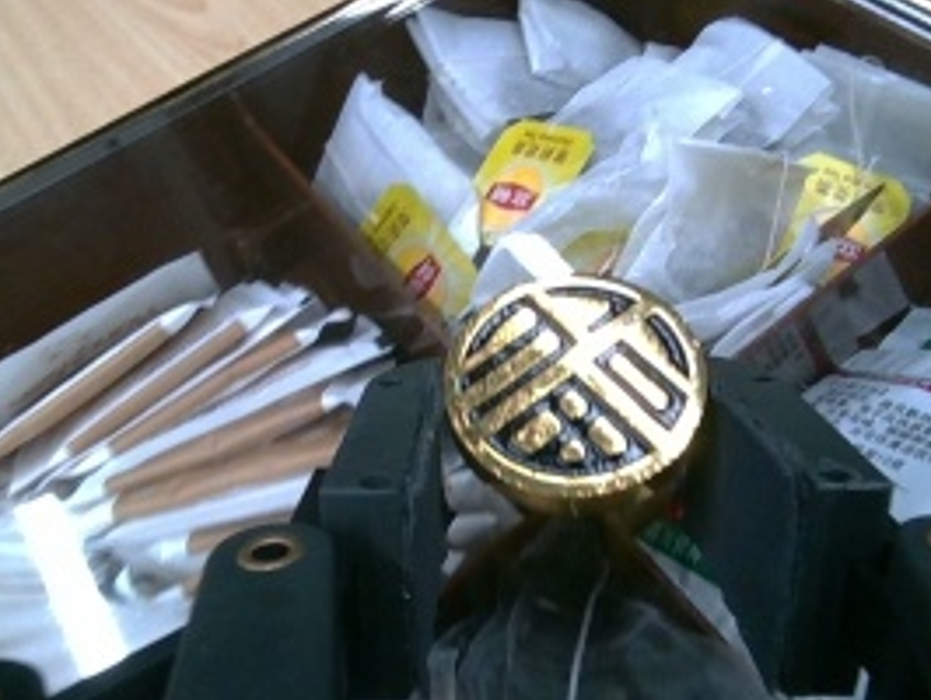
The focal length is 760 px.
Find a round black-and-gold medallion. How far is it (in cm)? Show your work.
Position in the image: (572, 372)
Endpoints: (446, 395), (705, 395)
Apparent span = 705 - 446 = 259 px
Physical span ~ 3.0 cm
Distance from the camera = focal length * physical span / apparent span = 760 * 3.0 / 259 = 8.8 cm
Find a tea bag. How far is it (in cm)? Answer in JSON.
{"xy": [579, 43], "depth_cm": 19.6}
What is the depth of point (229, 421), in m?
0.15
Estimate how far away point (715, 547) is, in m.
0.09
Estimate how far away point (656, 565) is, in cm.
10.6
